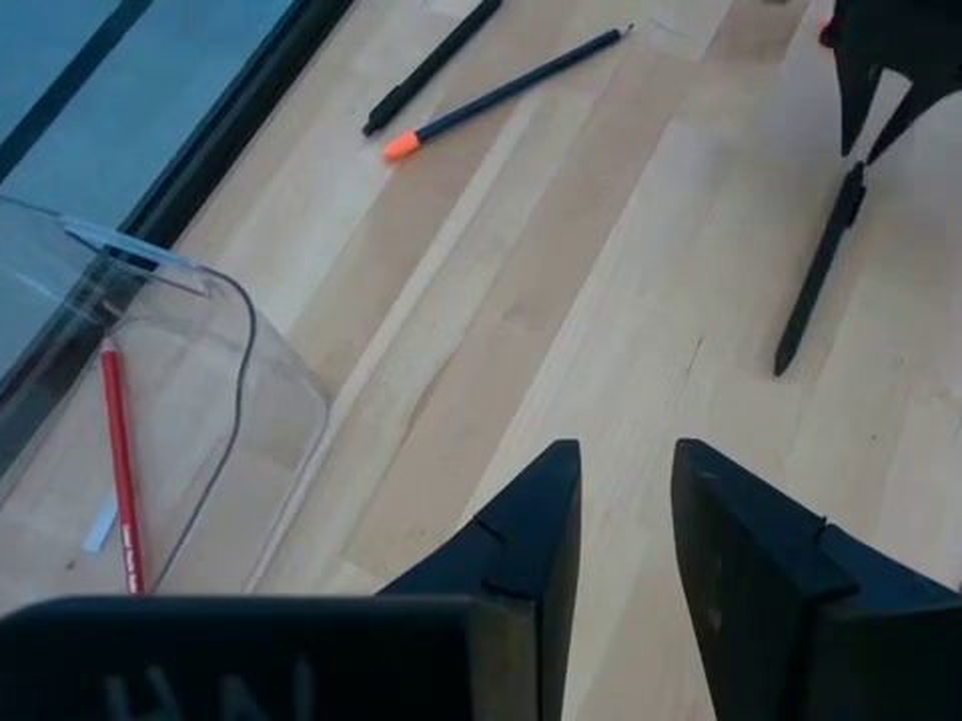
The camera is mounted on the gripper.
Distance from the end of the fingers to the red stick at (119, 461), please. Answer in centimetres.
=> 34.9 cm.
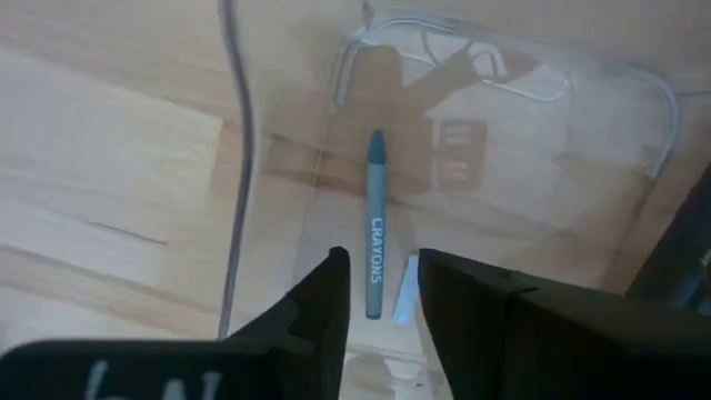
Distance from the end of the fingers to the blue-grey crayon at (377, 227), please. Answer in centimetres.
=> 4.8 cm.
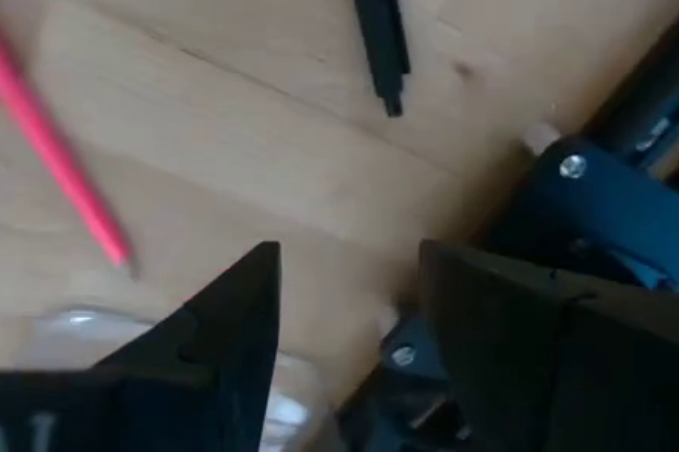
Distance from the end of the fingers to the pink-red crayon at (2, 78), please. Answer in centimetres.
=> 12.8 cm.
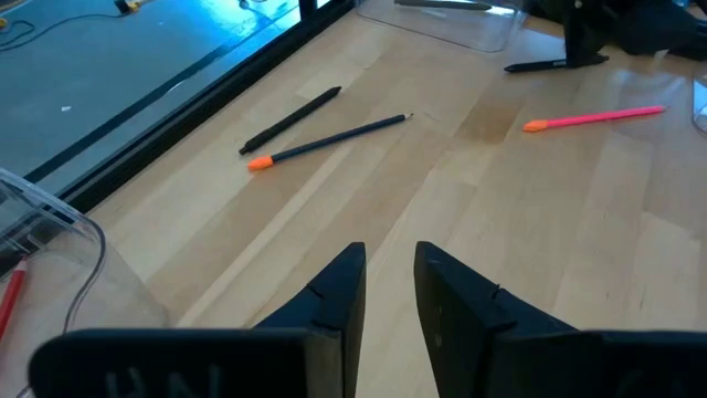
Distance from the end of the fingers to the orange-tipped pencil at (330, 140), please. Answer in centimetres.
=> 28.0 cm.
